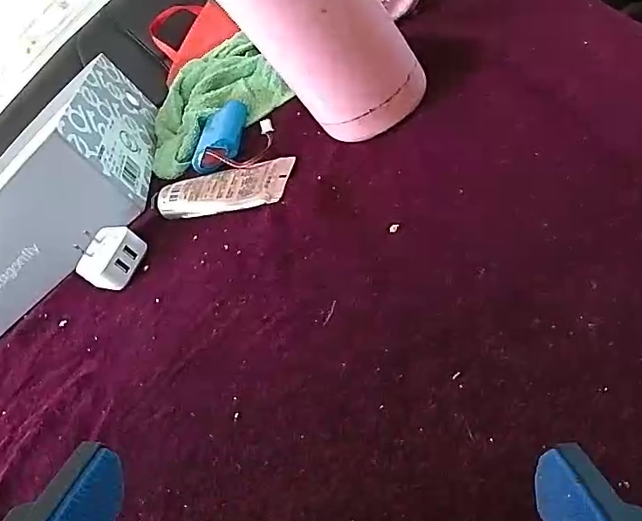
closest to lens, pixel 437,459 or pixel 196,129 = pixel 437,459
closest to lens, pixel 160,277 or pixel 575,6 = pixel 575,6
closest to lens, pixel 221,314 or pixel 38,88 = pixel 221,314
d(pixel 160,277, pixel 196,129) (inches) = 5.3
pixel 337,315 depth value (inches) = 8.8
